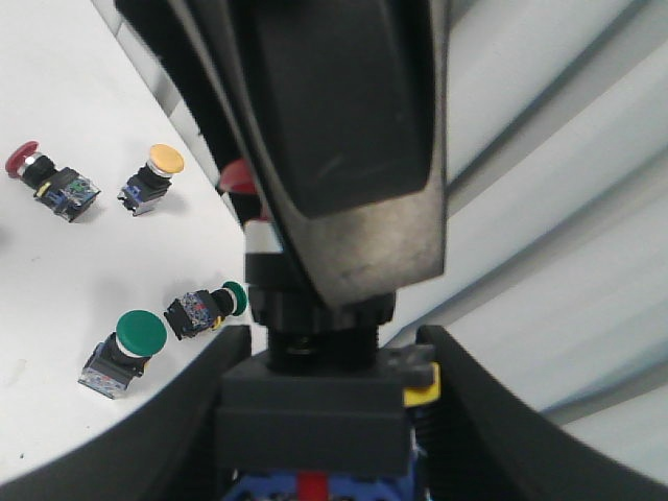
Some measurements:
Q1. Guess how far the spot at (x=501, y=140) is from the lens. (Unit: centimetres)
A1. 47.2 cm.

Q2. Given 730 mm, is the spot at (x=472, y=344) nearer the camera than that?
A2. Yes.

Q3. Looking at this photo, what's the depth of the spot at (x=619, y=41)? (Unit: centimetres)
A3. 41.0 cm.

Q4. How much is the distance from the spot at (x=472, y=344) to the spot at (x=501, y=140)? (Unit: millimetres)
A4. 193 mm.

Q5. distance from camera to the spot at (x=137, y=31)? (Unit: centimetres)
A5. 11.0 cm.

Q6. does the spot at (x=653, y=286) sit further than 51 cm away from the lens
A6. No.

